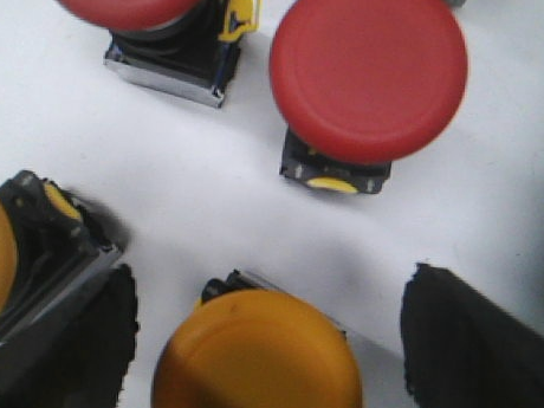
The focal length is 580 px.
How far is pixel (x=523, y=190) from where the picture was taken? It's 18.2 centimeters away.
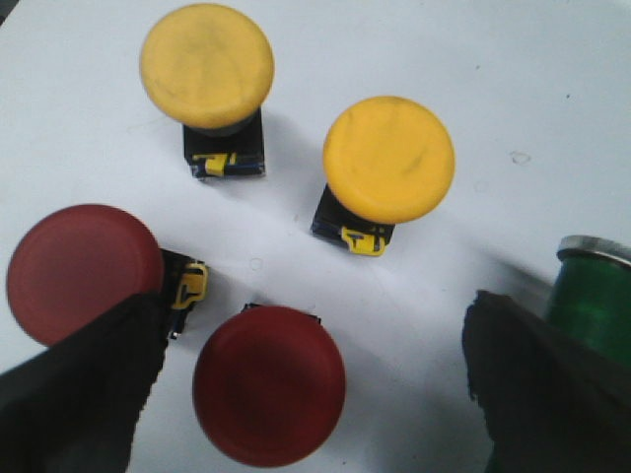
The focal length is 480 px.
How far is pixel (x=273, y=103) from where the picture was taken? It's 21.5 centimeters away.
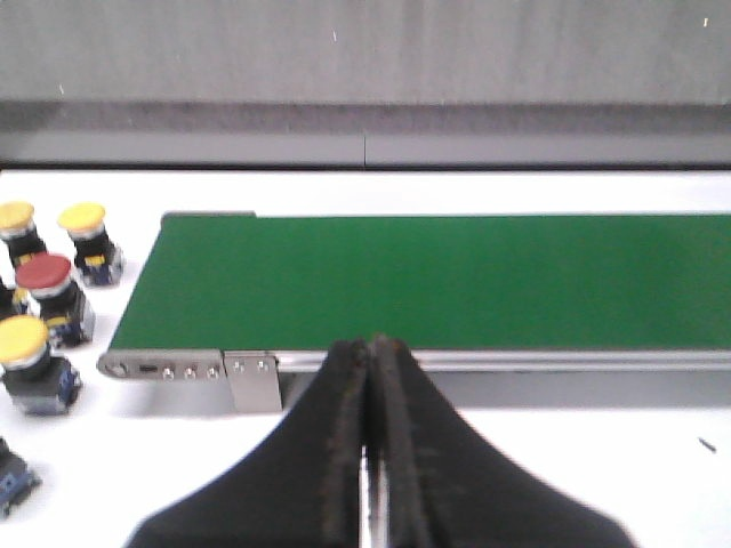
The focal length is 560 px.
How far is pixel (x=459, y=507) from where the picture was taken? It's 6.1 centimeters away.
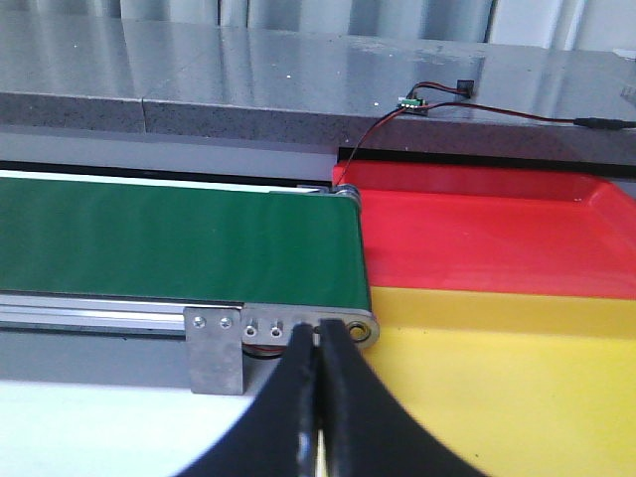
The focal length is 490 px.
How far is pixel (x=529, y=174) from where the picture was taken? It's 57.5 centimeters away.
